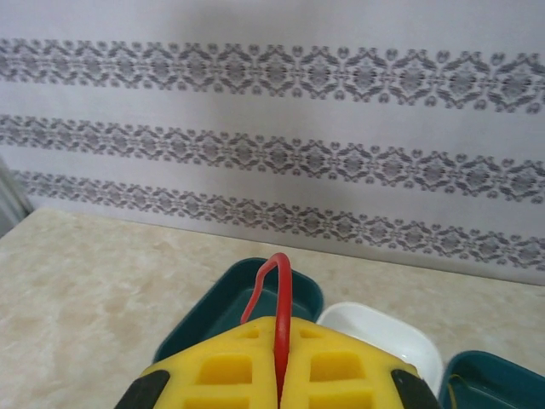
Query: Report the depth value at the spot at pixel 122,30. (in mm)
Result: 479
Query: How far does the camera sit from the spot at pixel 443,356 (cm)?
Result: 48.6
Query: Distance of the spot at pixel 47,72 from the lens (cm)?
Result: 55.3
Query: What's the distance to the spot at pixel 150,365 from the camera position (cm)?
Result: 49.3
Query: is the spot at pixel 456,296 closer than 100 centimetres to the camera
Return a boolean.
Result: true
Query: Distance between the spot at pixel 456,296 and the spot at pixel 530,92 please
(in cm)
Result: 33.2
